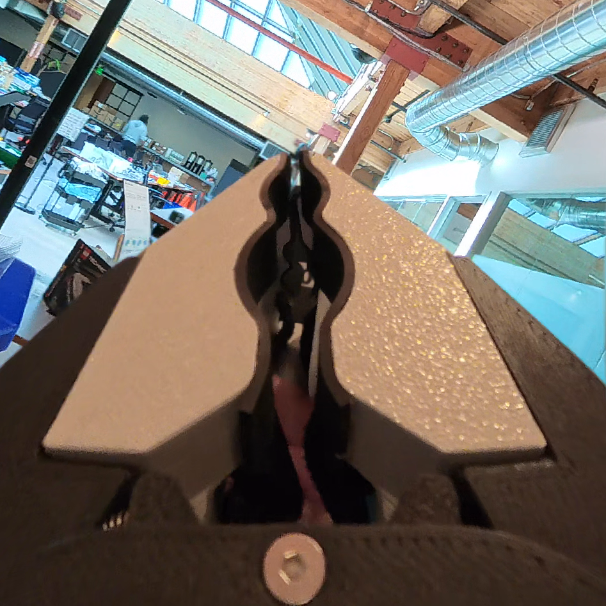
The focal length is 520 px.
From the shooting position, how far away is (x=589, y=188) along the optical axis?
307.7 cm

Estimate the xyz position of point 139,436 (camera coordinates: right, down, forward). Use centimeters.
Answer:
(-2.0, 1.6, 6.9)

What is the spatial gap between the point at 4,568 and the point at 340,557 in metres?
0.034

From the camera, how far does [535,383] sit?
0.075m

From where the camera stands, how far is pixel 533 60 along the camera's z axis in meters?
2.316

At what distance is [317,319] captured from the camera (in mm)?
194

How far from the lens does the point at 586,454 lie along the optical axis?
6.8 centimetres

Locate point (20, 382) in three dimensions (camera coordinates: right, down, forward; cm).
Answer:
(-3.9, 1.0, 7.5)

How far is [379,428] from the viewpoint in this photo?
0.233ft

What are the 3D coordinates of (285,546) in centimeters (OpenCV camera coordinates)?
(-0.2, 2.3, 5.7)

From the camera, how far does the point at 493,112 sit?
13.229 feet

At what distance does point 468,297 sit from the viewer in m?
0.087

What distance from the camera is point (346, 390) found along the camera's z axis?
7.4cm
